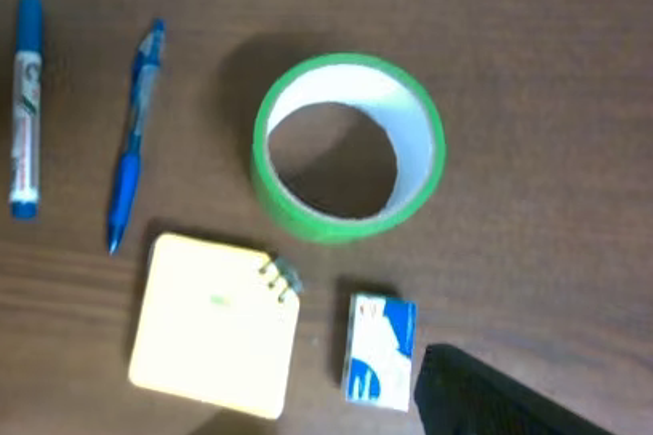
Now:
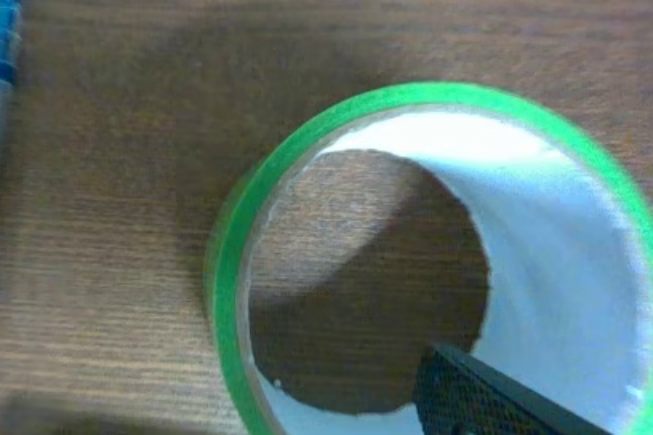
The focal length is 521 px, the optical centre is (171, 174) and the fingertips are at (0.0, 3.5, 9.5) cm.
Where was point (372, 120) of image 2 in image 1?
[314, 69]
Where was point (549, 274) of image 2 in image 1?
[407, 145]
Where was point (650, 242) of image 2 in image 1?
[431, 118]
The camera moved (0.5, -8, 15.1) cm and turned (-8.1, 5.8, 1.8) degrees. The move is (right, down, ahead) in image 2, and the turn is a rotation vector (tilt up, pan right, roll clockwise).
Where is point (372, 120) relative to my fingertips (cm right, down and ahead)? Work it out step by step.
Match in image 1: (314, 69)
Lens distortion: small
With the camera's turn undone = (314, 69) rotated by (8.1, -5.8, -1.8) degrees = (259, -11)
Disparity in y = -11 − 120 = -131 px
Pixels from centre = -11 − 174 = -185 px
Depth = (focal length × move down − pixels from centre × move ahead) ÷ disparity = (521 × (-8) − (-185) × 15.1) ÷ (-131) = (-4168 − (-2793.5)) ÷ (-131) = -1374.5 ÷ (-131) = 10.5 cm
Right of the camera = (x − centre x) × depth ÷ focal length = (372 − 171) × 10.5 ÷ 521 = 4.1 cm
Down from the camera = (y − centre y) × depth ÷ focal length = (120 − 174) × 10.5 ÷ 521 = -1.1 cm
From the fingertips = (right, down, depth) − fingertips = (4.1, -1.1, 10.5) − (0.0, 3.5, 9.5) = (4.1, -4.6, 1.0) cm
Would the fingertips close on that exact spot? no
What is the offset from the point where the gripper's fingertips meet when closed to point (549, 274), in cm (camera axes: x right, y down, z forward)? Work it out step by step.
Match in image 1: (407, 145)
Lens distortion: small
With the camera's turn undone = (407, 145) rotated by (8.1, -5.8, -1.8) degrees = (348, 66)
Disparity in y = 66 − 274 = -208 px
Pixels from centre = 66 − 174 = -108 px
Depth = (focal length × move down − pixels from centre × move ahead) ÷ disparity = (521 × (-8) − (-108) × 15.1) ÷ (-208) = (-4168 − (-1630.8)) ÷ (-208) = -2537.2 ÷ (-208) = 12.2 cm
Right of the camera ≈ 9.0 cm
Down from the camera ≈ 2.4 cm
From the fingertips = (right, down, depth) − fingertips = (9.0, 2.4, 12.2) − (0.0, 3.5, 9.5) = (9.0, -1.1, 2.7) cm
Would the fingertips close on that exact spot? no
